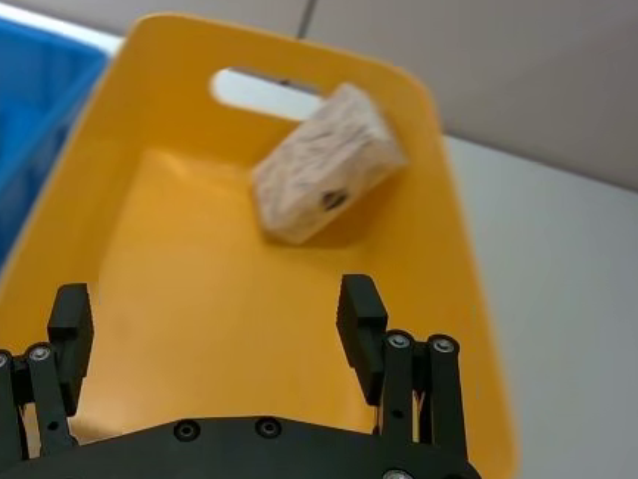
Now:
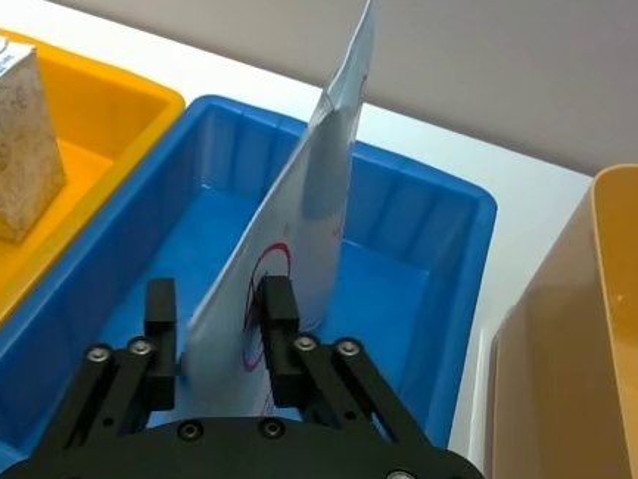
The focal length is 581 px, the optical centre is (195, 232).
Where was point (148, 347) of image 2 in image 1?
on the gripper
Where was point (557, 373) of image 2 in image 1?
[104, 138]
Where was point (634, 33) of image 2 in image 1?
out of view
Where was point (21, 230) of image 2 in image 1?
out of view
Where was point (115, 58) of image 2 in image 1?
out of view
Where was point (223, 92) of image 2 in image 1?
out of view
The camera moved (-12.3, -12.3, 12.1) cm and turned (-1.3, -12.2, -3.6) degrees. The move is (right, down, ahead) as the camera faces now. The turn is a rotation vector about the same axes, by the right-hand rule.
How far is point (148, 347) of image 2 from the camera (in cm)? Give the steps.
Same point in image 1: it moves with the camera, so can't triangulate
Depth by eye: about 15.6 cm
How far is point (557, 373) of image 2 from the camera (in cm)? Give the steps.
Same point in image 1: (104, 138)
Lens distortion: small
With the camera's turn undone = (104, 138) rotated by (1.3, 12.2, 3.6) degrees = (235, 124)
Shift in x = 235 - 557 = -322 px
Pixels from centre = 235 - 195 = 40 px
Depth = (focal length * move right - pixels from centre * move ahead) / shift = (581 * (-12.3) - 40 * 12.1) / (-322) = (-7146.3 - 484) / (-322) = -7630.3 / (-322) = 23.7 cm
